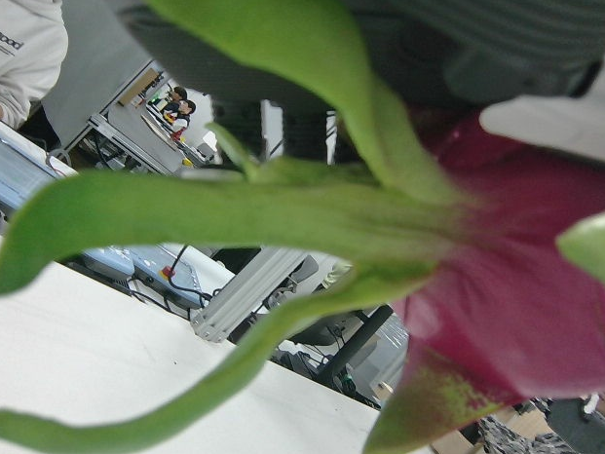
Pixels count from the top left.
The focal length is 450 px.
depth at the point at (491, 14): 6.5 centimetres
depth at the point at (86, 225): 9.8 centimetres
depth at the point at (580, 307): 9.5 centimetres
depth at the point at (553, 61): 6.9 centimetres
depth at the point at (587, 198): 9.1 centimetres
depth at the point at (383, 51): 8.0 centimetres
